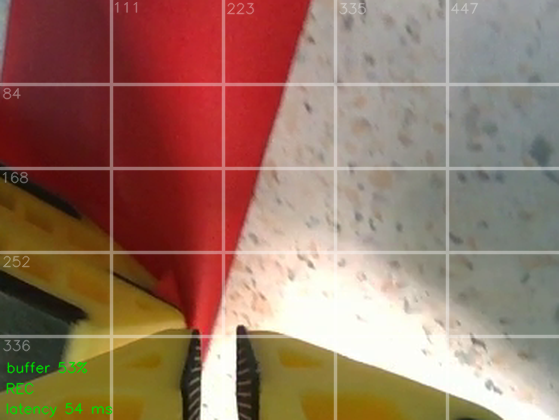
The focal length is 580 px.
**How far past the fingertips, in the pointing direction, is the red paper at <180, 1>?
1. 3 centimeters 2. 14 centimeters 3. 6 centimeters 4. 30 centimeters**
3.

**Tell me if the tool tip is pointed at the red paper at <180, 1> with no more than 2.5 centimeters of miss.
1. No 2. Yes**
1.

